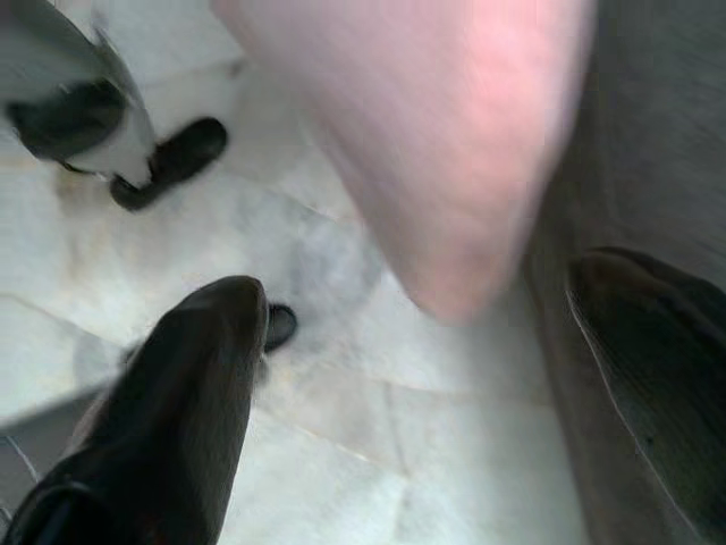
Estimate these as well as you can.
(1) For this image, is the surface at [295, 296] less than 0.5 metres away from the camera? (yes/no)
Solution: No.
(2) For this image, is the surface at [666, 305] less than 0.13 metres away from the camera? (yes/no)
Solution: Yes.
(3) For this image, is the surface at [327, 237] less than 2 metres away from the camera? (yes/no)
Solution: Yes.
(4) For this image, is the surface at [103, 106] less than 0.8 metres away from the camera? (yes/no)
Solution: Yes.
